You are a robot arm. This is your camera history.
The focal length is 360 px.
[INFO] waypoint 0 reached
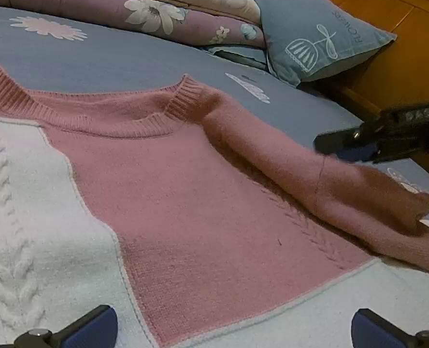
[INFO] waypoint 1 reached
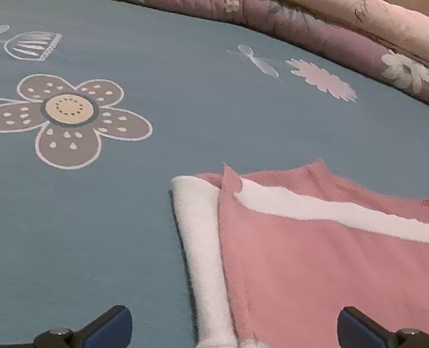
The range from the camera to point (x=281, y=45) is 74.4 centimeters.
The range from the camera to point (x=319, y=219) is 29.1 centimeters.
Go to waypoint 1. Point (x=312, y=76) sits 62.7 centimeters from the camera.
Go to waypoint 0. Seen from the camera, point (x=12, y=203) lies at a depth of 16.3 centimeters.
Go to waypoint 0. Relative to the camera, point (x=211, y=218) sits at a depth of 23.9 centimeters.
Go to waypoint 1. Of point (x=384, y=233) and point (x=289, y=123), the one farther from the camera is point (x=289, y=123).
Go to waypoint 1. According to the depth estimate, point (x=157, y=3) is 72.3 centimeters from the camera.
